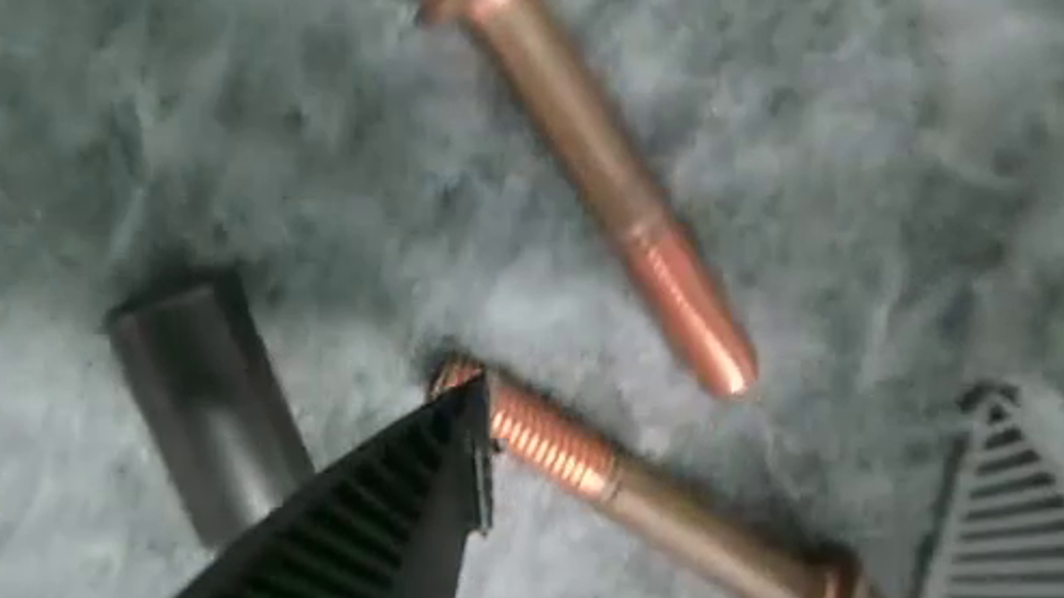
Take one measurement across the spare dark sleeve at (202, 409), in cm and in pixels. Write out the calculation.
Physical size: about 1.7 cm
Opposite edges: (150, 430), (276, 381)
Apparent size = sqrt((276 - 150)^2 + (430 - 381)^2) = 135 px
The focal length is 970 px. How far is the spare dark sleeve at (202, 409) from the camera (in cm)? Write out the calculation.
Distance from the camera = focal length * physical size / apparent size = 970 * 1.7 / 135 = 12.2 cm
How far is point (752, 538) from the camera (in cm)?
14.5
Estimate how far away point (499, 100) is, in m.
0.134
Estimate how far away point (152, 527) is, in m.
0.139
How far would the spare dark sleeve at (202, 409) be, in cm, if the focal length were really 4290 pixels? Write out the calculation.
Distance from the camera = focal length * physical size / apparent size = 4290 * 1.7 / 135 = 54.0 cm
